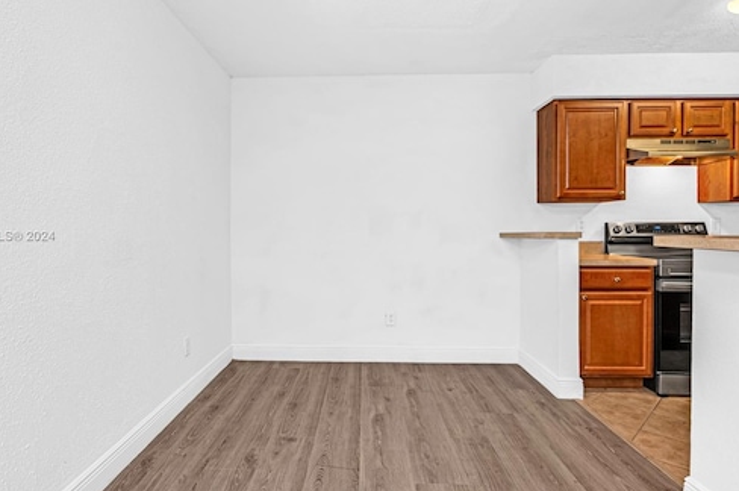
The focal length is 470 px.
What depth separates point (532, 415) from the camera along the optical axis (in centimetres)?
299

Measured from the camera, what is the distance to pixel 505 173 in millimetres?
4138

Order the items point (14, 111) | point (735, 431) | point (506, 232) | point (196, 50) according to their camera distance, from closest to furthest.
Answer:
point (14, 111)
point (735, 431)
point (196, 50)
point (506, 232)

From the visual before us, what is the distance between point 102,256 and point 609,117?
3.62m

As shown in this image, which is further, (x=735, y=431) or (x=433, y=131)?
(x=433, y=131)

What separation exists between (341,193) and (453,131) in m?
1.11

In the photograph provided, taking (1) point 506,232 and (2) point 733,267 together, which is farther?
(1) point 506,232

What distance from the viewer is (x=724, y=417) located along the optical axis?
183 centimetres

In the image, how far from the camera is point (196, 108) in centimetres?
323

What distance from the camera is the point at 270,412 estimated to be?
2.92 meters

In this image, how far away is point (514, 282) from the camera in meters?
4.17

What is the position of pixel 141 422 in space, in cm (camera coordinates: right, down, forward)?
(-118, 91, 241)

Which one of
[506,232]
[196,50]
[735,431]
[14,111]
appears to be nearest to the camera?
[14,111]

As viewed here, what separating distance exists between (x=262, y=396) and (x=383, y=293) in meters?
1.41

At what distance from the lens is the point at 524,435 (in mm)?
2691

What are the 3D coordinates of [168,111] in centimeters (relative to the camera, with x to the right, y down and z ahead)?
(-120, -80, 276)

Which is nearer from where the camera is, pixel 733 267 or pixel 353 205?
pixel 733 267

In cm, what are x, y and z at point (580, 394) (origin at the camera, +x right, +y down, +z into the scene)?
(145, 102, 336)

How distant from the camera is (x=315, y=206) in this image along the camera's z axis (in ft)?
13.6

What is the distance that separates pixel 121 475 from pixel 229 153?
2686 mm

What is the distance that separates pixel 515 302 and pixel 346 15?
2687 millimetres

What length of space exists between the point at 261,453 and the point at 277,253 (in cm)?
205

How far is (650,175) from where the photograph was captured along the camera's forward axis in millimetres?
4196
